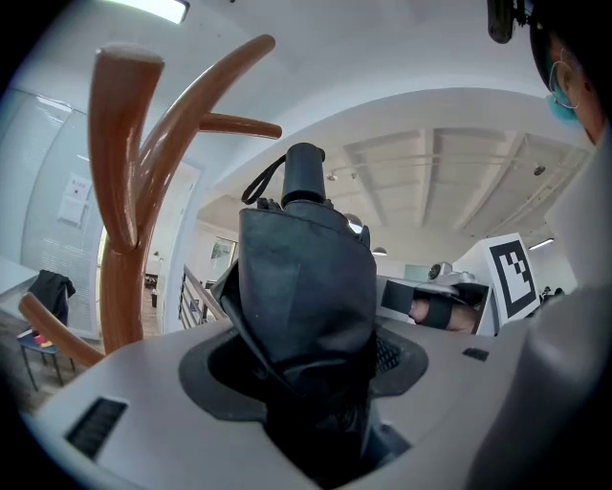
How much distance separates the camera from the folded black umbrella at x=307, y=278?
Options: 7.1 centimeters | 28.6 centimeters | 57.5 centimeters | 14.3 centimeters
7.1 centimeters
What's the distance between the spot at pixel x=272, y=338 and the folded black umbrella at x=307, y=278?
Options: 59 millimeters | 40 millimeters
40 millimeters
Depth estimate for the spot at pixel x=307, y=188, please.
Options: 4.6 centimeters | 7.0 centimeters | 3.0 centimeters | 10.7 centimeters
10.7 centimeters
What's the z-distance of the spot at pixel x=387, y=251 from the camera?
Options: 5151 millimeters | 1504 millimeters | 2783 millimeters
5151 millimeters
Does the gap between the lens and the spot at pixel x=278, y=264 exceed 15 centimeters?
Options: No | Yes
No
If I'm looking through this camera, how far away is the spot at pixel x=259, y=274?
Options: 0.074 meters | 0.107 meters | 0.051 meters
0.074 meters
